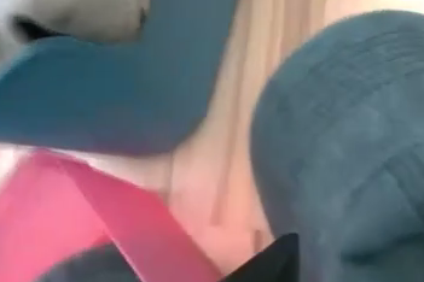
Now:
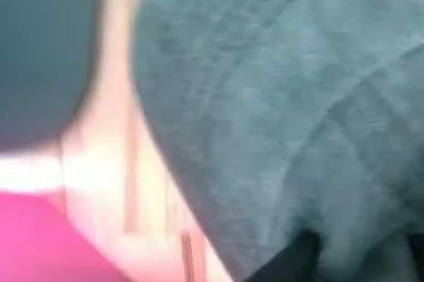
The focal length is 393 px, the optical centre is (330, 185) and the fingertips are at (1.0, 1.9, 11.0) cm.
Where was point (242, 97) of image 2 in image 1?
[327, 148]
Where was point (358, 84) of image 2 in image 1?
[404, 150]
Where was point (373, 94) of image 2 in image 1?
[413, 156]
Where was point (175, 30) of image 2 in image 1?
[289, 101]
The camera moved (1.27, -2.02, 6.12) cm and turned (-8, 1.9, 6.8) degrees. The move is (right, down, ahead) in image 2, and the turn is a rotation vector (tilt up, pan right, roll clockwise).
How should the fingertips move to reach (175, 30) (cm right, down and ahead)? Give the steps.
In image 1: (289, 101)
Lens distortion: small
With the camera's turn undone = (289, 101) rotated by (8, -1.9, -6.8) degrees = (260, 48)
Parallax in x = 260 - 175 = 85 px
Pixels from centre = 260 - 330 = -70 px
Depth = (focal length * move right - pixels from centre * move ahead) / parallax = (393 * 1.27 - (-70) * 6.12) / 85 = (499.11 - (-428.4)) / 85 = 927.51 / 85 = 10.9 cm
Right of the camera = (x - centre x) * depth / focal length = (175 - 330) * 10.9 / 393 = -4.3 cm
Down from the camera = (y - centre y) * depth / focal length = (30 - 185) * 10.9 / 393 = -4.3 cm
From the fingertips = (right, down, depth) - fingertips = (-4.3, -4.3, 10.9) - (1.0, 1.9, 11.0) = (-5.3, -6.2, -0.1) cm
Would the fingertips close on that exact spot? no
